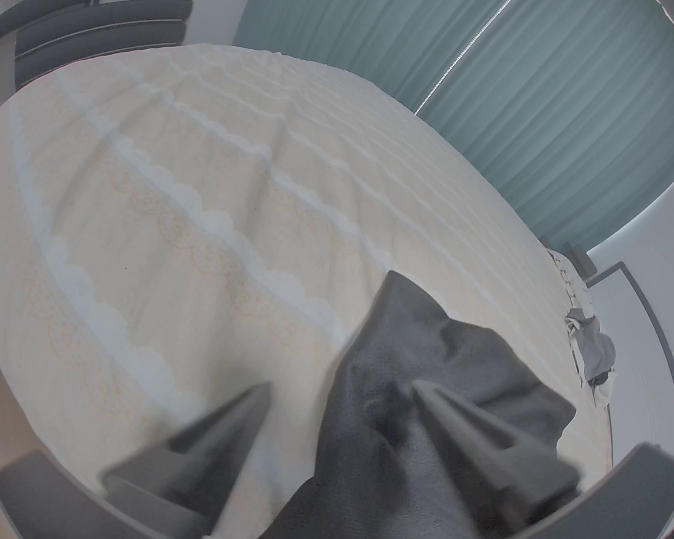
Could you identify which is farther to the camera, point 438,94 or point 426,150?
point 438,94

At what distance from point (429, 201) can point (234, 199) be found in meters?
0.259

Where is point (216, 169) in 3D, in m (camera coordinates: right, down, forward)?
(-0.084, -0.070, 0.134)

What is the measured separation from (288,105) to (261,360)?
306mm

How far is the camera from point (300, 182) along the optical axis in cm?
17.0

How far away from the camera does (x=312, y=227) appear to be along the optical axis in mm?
153

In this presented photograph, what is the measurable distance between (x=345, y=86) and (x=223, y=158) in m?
0.601

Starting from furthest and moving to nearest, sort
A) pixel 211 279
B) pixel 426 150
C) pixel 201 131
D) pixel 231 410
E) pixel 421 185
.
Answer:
1. pixel 426 150
2. pixel 421 185
3. pixel 201 131
4. pixel 211 279
5. pixel 231 410

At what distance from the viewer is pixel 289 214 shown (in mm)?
147

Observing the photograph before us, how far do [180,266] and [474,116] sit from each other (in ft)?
5.459

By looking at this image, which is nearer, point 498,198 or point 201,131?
point 201,131

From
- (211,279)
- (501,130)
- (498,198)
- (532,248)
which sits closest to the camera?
(211,279)

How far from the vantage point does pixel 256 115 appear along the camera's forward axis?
19.7 cm

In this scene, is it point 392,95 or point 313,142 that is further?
point 392,95

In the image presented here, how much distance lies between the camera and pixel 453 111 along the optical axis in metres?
1.106

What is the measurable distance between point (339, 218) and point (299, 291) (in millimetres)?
75

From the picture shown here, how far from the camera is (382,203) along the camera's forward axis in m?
0.218

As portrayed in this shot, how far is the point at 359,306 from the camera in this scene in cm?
13.8

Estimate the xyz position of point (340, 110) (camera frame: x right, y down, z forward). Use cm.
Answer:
(0.5, -28.4, 34.0)

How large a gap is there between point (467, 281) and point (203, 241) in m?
0.253

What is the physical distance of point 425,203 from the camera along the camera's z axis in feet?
0.915

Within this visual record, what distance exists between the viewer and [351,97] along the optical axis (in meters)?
0.454

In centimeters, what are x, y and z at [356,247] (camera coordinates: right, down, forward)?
(1.4, -1.7, 16.5)
